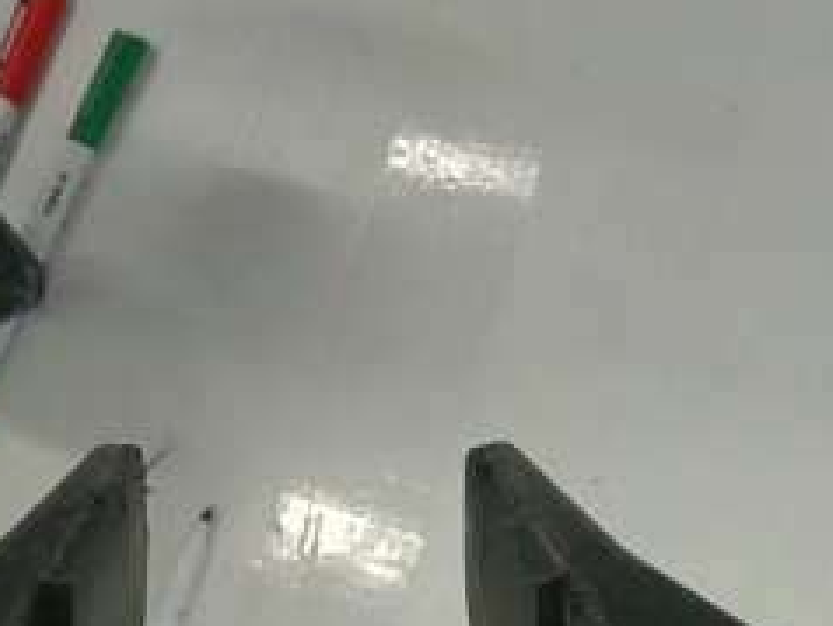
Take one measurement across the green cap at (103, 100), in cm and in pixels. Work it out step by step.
Actual size ≈ 3.9 cm
Opposite edges: (83, 141), (136, 35)
Apparent size = √((136 - 83)² + (141 - 35)²) = 119 px
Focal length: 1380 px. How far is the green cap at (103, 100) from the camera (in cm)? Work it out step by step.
Distance from the camera = focal length × actual size / apparent size = 1380 × 3.9 / 119 = 45.2 cm
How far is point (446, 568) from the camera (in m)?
0.390
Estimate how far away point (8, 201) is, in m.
0.463
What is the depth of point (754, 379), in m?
0.375
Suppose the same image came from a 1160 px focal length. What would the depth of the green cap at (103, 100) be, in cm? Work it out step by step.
Distance from the camera = focal length × actual size / apparent size = 1160 × 3.9 / 119 = 38.0 cm
